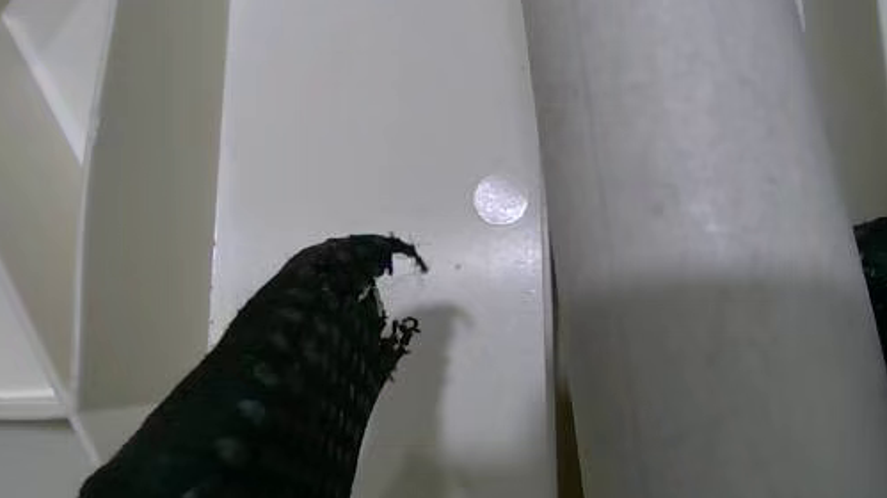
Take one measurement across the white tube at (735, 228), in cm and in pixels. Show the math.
Actual span ≈ 3.3 cm
Edges: (555, 257), (843, 211)
Span in the image = √((843 - 555)² + (257 - 211)²) = 292 px
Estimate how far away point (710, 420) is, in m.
0.07
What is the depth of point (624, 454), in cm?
7.5
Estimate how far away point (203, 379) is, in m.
0.07
